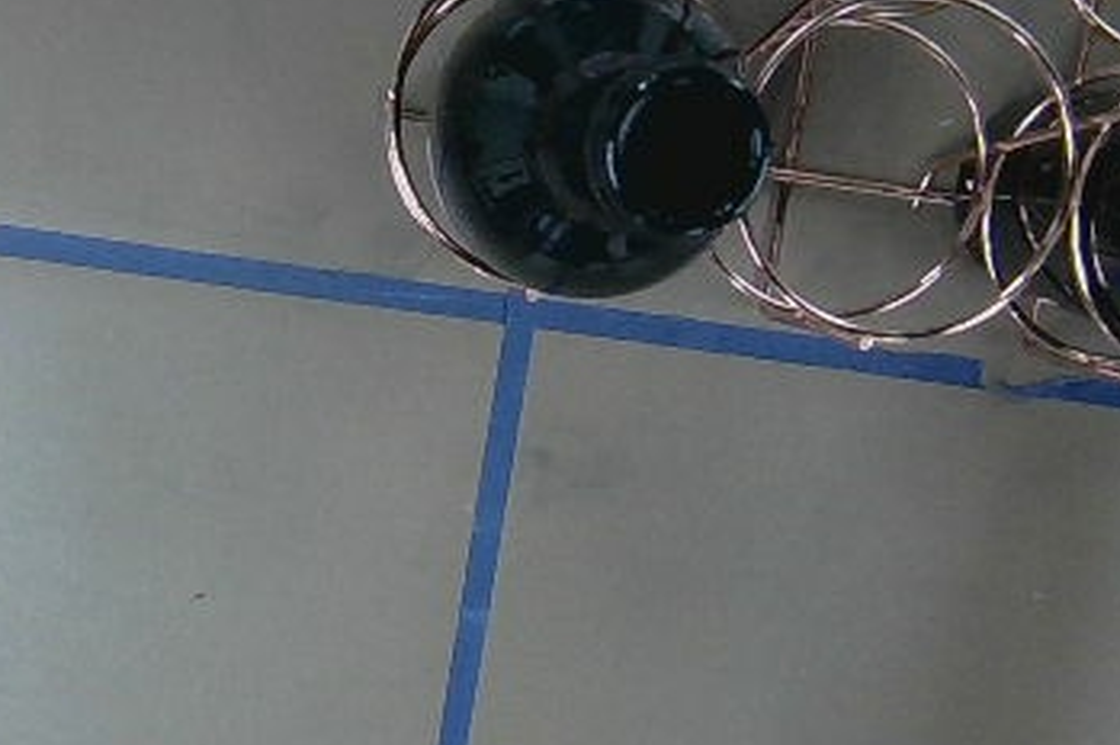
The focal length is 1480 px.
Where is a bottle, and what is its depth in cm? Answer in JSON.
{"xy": [601, 133], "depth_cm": 23.2}
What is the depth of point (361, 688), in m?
0.505
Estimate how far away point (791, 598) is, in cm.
50.1
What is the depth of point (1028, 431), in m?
0.494
